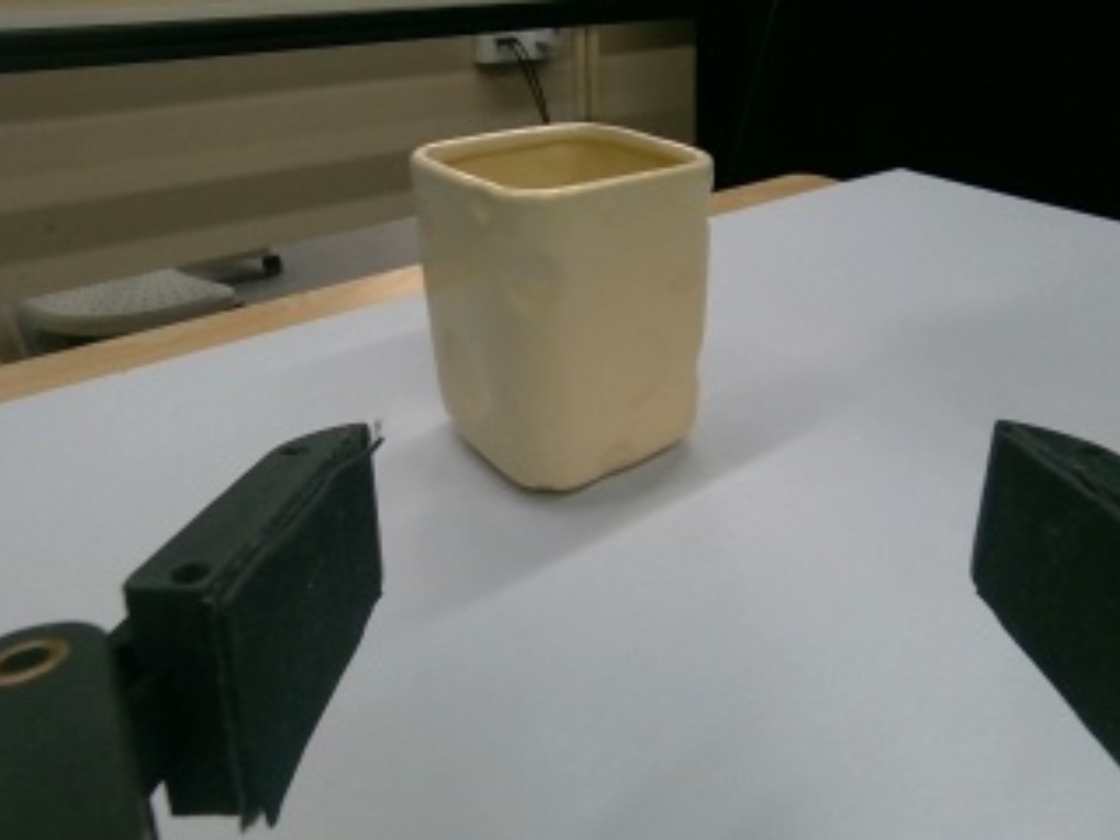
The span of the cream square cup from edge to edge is 95 mm.
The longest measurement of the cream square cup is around 134 mm.
